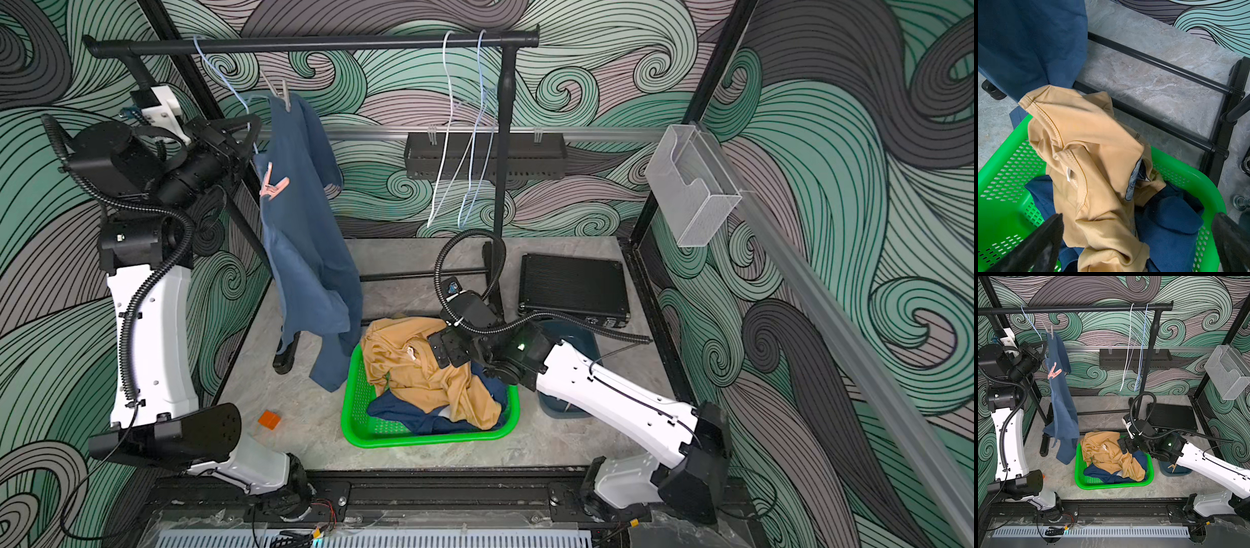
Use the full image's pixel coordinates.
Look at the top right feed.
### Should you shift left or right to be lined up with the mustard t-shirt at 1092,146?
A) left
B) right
A

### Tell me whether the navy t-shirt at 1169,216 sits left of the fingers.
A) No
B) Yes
A

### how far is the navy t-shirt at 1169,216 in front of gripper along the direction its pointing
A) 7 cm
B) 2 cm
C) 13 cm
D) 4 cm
A

